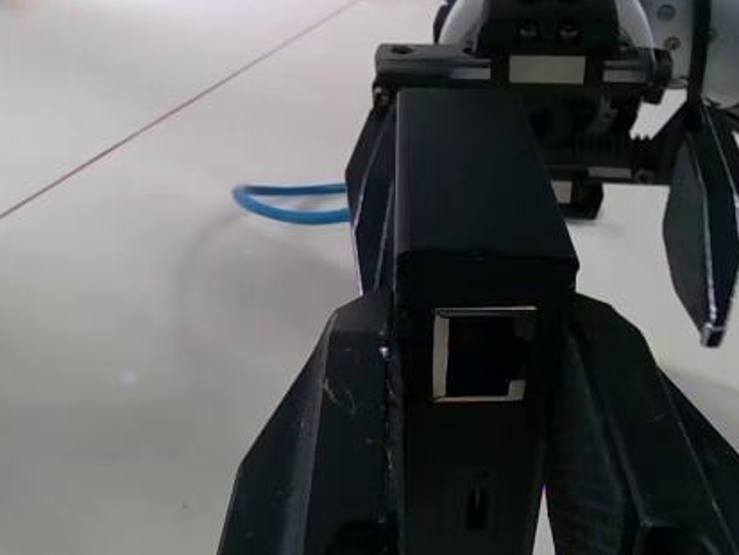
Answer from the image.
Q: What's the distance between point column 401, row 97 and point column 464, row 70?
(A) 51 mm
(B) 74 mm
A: A
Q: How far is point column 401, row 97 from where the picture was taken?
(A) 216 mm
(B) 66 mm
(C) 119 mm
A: C
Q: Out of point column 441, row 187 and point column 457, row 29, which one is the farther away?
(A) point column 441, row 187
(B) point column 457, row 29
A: B
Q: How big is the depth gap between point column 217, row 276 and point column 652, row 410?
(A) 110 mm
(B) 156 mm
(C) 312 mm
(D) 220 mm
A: D
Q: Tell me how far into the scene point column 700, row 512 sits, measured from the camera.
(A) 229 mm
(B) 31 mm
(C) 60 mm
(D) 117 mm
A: C
